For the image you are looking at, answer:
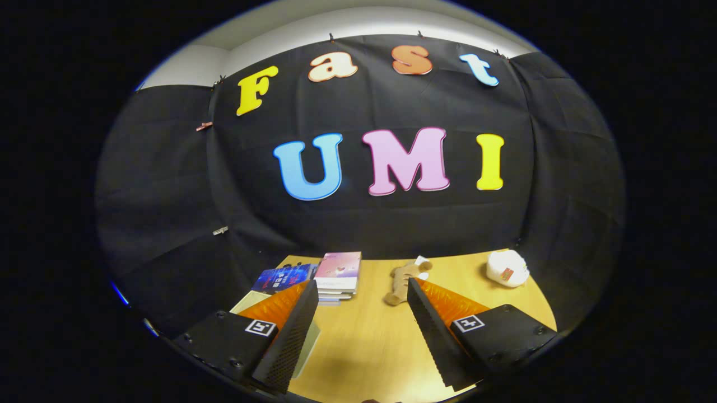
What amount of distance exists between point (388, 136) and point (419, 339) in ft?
2.712

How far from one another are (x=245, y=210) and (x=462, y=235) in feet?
3.914

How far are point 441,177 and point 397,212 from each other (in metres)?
0.266

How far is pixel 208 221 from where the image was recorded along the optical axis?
2.627ft

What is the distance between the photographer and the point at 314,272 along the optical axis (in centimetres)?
66.1

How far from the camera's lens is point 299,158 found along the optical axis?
0.776 meters

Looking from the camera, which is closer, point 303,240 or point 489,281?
point 489,281

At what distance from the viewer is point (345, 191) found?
806 mm

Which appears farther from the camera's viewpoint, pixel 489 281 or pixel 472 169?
pixel 472 169

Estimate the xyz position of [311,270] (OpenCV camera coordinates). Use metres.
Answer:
(-0.204, 0.282, 0.679)

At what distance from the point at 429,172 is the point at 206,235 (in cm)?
124.5

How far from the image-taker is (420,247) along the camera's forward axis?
33.37 inches

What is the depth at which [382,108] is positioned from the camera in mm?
658

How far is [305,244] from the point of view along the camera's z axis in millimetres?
937

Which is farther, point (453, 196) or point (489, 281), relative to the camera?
point (453, 196)

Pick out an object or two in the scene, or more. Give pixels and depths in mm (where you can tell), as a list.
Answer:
- plush toy [404,282]
- table [364,342]: 387 mm

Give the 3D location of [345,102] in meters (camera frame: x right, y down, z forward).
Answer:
(-0.075, -0.526, 0.663)

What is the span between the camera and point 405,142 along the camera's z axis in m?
0.697
